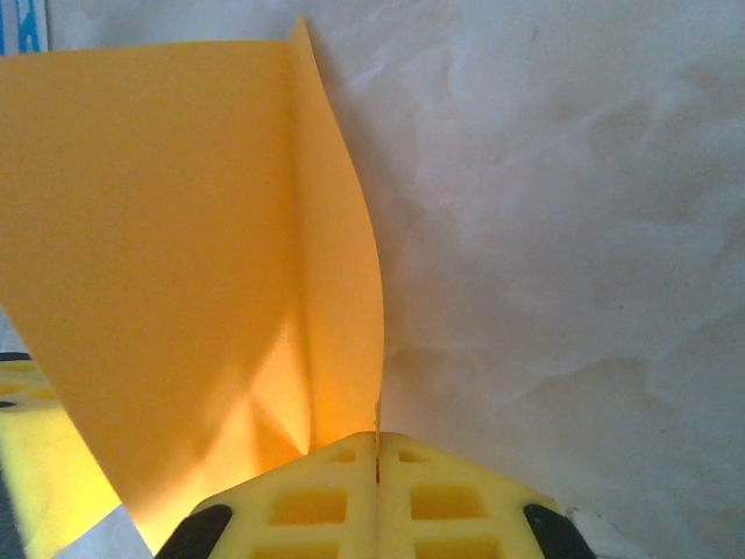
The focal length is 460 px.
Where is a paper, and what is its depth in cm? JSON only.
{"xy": [190, 285], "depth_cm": 9.5}
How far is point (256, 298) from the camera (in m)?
0.104
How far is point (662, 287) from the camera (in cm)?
7.0
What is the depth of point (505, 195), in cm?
8.5
